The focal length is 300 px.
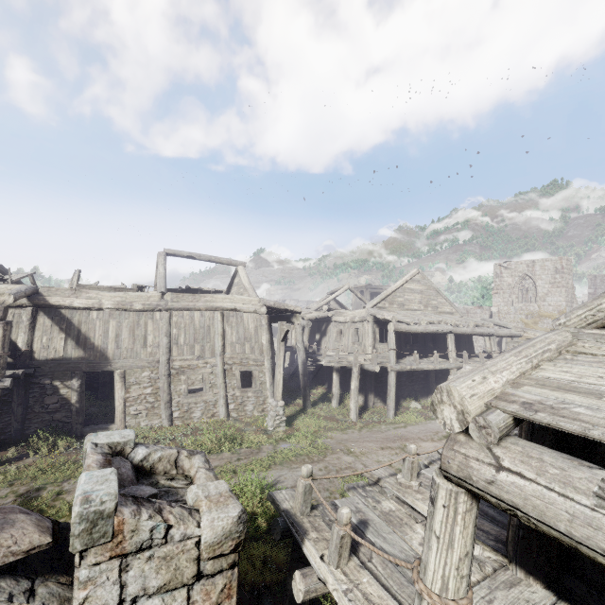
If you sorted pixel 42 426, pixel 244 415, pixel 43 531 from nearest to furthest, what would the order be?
pixel 43 531 < pixel 42 426 < pixel 244 415

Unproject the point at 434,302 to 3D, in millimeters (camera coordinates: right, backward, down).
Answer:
(9454, -21688, -34)

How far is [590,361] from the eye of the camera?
3264 millimetres

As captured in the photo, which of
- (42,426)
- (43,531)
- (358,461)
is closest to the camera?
(43,531)

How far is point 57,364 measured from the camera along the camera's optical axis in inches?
462

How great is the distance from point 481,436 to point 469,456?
213 mm

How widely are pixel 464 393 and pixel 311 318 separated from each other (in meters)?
19.9

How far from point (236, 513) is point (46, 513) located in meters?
7.41

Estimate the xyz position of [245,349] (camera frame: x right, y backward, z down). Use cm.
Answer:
(-288, -1523, 236)

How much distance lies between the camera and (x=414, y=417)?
16.0m

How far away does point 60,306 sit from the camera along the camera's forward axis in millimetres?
11961

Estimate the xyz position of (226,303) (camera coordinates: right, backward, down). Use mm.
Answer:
(-3777, -15016, 70)

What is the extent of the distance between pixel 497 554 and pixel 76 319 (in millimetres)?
14575

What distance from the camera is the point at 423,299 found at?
21.3 metres

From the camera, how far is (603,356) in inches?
131

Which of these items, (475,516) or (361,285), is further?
(361,285)

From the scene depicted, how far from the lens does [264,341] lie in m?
15.7

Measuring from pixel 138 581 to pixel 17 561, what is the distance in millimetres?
1124

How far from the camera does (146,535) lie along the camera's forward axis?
2576 millimetres

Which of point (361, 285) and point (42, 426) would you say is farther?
point (361, 285)

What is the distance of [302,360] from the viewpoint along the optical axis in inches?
650

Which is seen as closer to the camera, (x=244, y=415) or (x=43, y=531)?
(x=43, y=531)

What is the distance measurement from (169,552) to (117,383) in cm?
1190
